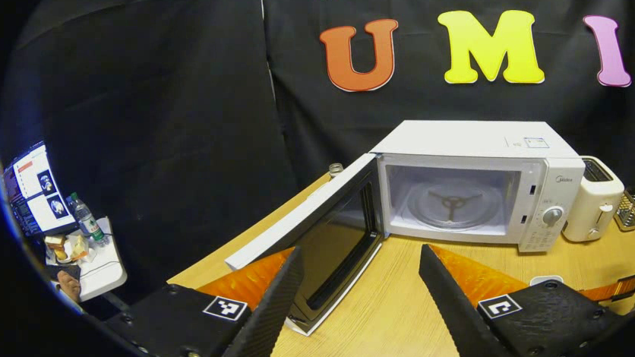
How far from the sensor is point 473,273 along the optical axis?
0.099 metres

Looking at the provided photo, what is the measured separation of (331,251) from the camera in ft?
1.333

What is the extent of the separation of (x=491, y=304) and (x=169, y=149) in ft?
3.067

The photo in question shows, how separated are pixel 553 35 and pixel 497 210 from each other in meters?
0.663

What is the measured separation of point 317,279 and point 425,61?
744 mm

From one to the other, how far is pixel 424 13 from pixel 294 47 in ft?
1.687

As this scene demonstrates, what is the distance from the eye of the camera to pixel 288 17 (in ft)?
2.536

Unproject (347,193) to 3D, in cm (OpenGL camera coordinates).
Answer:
(4.6, -2.7, -37.6)

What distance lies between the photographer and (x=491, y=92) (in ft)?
1.833

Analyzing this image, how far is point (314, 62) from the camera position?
2.674ft

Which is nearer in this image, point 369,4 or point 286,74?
point 369,4

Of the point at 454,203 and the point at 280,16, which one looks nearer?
the point at 454,203

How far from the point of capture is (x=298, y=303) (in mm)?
321

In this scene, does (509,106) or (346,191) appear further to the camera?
(509,106)

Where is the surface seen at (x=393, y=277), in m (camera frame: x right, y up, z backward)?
(0.135, -0.223, -0.419)

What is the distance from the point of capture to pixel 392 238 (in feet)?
1.716

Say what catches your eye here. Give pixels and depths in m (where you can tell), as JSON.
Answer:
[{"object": "microwave oven", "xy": [482, 183], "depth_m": 0.536}, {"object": "tabletop", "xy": [375, 338]}, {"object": "turntable", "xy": [452, 206], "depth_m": 0.503}]

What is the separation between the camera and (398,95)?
72.4 centimetres
